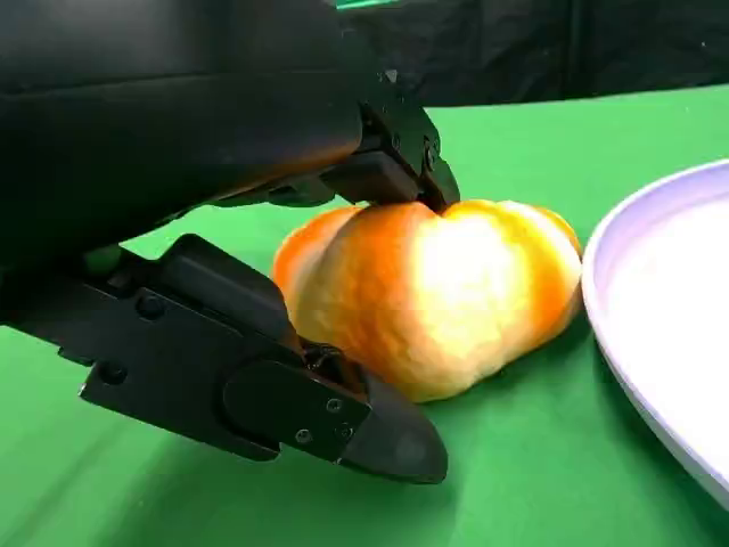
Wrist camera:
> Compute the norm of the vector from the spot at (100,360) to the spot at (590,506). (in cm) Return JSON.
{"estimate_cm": 10.6}
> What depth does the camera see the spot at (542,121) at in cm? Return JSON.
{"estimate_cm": 36.1}
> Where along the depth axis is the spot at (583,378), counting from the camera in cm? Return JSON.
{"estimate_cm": 13.2}
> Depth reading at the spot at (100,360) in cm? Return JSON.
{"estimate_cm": 7.4}
